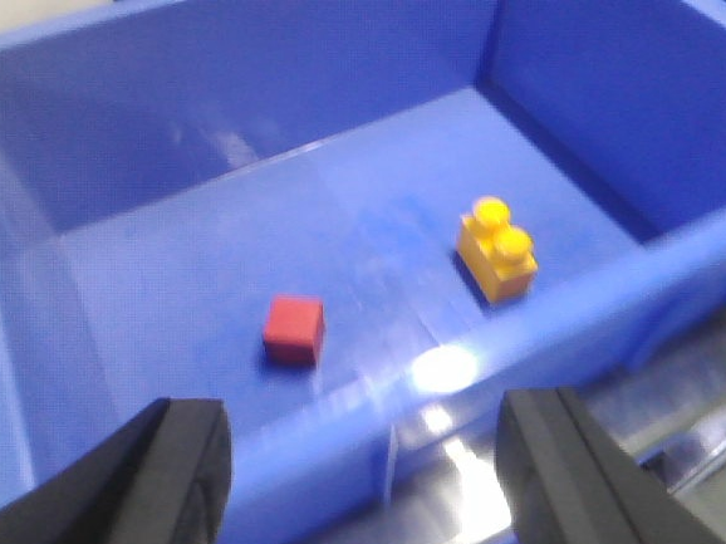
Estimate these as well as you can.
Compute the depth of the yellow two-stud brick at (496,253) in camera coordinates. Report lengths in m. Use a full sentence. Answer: Looking through the camera, the yellow two-stud brick at (496,253) is about 0.434 metres away.
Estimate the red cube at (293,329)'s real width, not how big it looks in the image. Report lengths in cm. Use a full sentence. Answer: The red cube at (293,329) is roughly 3.8 centimetres across.
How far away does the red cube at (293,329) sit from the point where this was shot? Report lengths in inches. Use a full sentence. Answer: Seen from the camera, the red cube at (293,329) lies at a depth of 16.0 inches.
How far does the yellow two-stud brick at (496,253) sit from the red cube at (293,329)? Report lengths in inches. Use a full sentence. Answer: Measured point to point, the red cube at (293,329) and the yellow two-stud brick at (496,253) are 5.9 inches apart.
